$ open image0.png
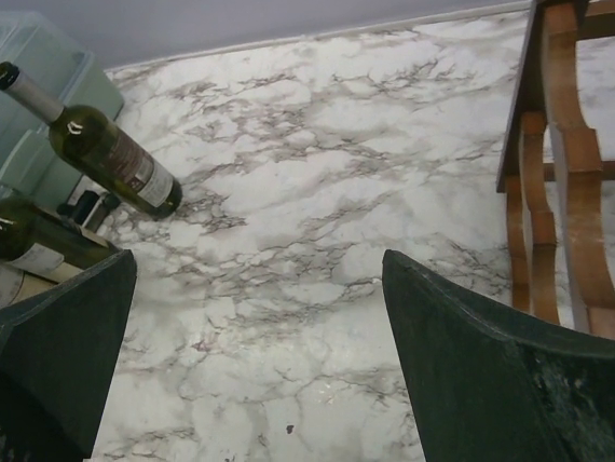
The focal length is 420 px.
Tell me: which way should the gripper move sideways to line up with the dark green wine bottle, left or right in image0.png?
Left.
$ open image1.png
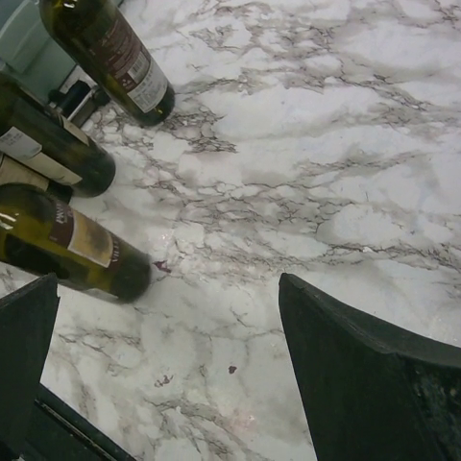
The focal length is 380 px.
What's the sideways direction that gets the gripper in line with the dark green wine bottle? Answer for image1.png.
Left.
